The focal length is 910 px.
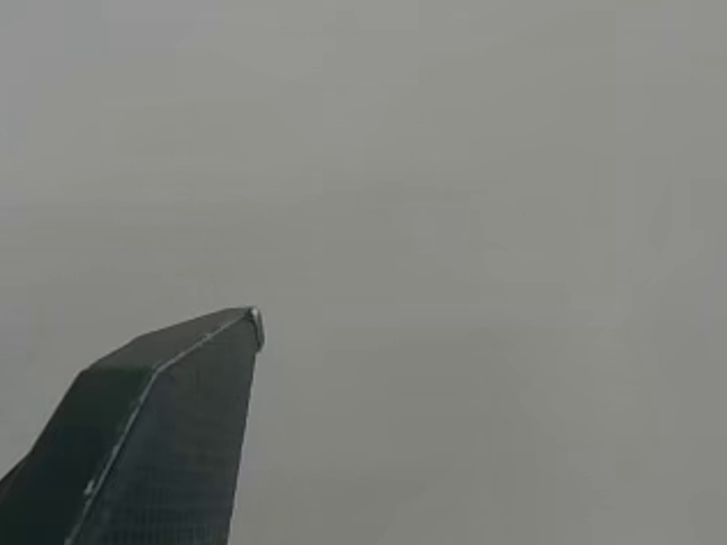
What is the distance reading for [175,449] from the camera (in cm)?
7.8

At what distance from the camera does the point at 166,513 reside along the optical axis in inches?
2.93

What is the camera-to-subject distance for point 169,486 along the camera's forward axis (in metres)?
0.076

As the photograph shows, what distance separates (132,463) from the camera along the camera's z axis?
6.9cm

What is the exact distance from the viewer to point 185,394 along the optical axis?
0.268 ft

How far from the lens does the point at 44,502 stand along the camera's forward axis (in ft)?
0.211
